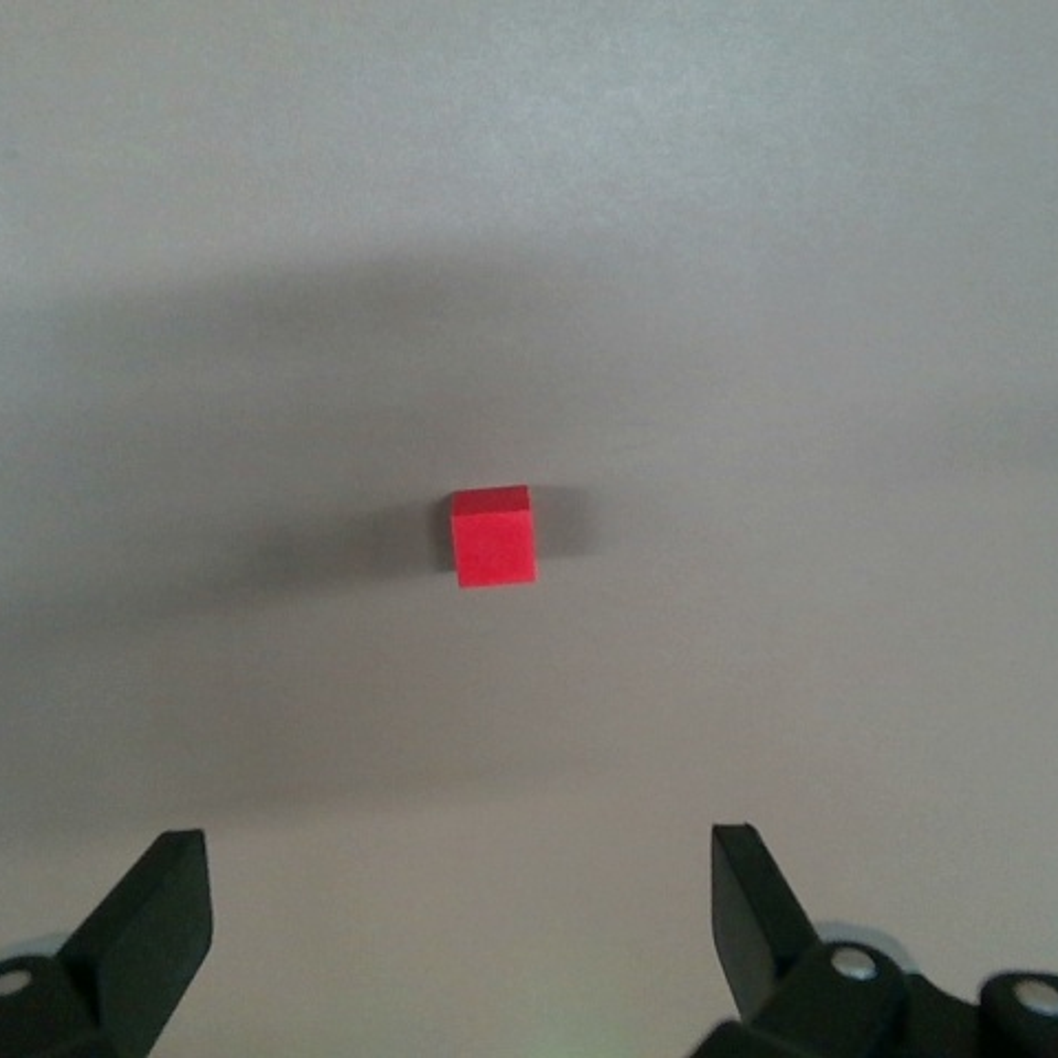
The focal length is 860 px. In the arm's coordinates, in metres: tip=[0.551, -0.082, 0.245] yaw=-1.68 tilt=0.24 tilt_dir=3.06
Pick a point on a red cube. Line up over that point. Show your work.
Red cube: at (490, 538)
Going straight down, the gripper lands at: (485, 472)
Offset right in the picture ≈ 0.002 m
Offset up in the picture ≈ -0.021 m
Picture right, in the arm's axes = (cos(yaw), sin(yaw)) = (cos(-1.68), sin(-1.68)) = (-0.109, -0.994)
Picture up, in the arm's axes = (-sin(yaw), cos(yaw)) = (0.994, -0.109)
Move = offset right * picture right + offset up * picture up = 0.002 * (-0.109, -0.994) + (-0.021) * (0.994, -0.109) = (-0.021, 0.000) m
New position = tip + move = (0.551, -0.082) + (-0.021, 0.000) = (0.530, -0.082) m
Length of the move = sqrt((-0.021)^2 + 0.000^2) = 0.021 m
Lined up before the move (within 0.02 m)? 0.021 >= 0.02, so no
